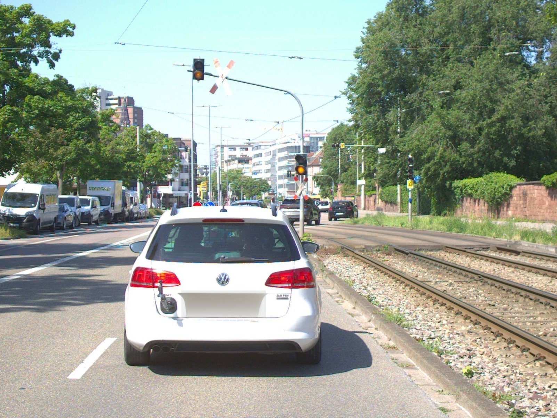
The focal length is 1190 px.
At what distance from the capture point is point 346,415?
27.9ft

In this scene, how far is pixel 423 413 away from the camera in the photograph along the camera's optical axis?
848cm

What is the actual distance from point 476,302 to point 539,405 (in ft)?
31.4

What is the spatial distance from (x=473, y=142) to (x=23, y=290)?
6228 centimetres

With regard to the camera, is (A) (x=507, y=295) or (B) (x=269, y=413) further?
(A) (x=507, y=295)

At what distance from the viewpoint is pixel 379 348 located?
40.5 feet

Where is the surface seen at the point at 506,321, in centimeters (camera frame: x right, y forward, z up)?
(289, 1517, -142)

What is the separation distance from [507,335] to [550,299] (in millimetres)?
4802

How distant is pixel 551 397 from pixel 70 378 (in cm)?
391

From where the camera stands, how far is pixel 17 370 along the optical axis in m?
10.5

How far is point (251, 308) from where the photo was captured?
31.6 feet

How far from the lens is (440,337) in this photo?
42.9 feet

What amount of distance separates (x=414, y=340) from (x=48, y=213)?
48172 mm

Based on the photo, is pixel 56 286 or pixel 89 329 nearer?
pixel 89 329

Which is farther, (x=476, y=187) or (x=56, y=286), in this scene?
(x=476, y=187)

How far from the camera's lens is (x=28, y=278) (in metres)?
22.2

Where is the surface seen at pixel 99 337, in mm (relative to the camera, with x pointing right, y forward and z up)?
(-1963, 13069, -1395)

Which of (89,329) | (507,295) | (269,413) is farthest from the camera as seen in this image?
(507,295)

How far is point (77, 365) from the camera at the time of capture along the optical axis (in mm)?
10766

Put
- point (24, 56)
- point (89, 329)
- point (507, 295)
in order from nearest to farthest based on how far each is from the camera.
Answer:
point (89, 329)
point (507, 295)
point (24, 56)

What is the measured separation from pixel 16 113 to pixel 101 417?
52.4 metres

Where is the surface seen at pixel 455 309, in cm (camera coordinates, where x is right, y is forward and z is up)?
(247, 1669, -140)

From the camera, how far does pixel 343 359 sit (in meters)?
11.4
